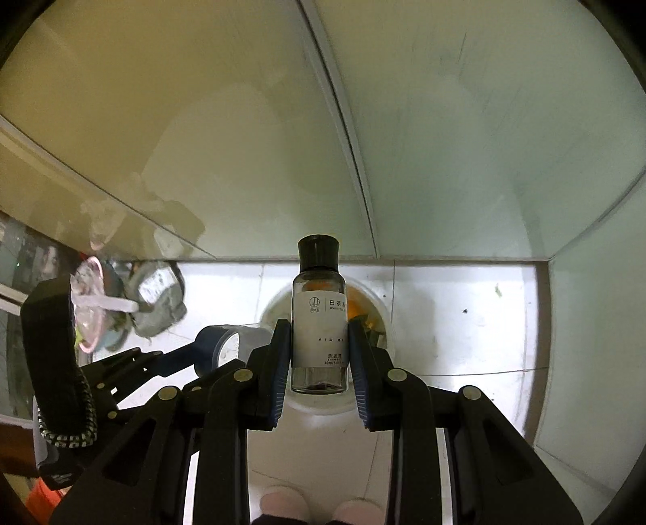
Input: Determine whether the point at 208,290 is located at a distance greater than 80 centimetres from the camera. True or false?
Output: false
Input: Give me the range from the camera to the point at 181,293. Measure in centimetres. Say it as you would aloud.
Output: sixty-one centimetres
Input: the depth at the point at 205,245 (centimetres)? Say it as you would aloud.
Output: forty-two centimetres
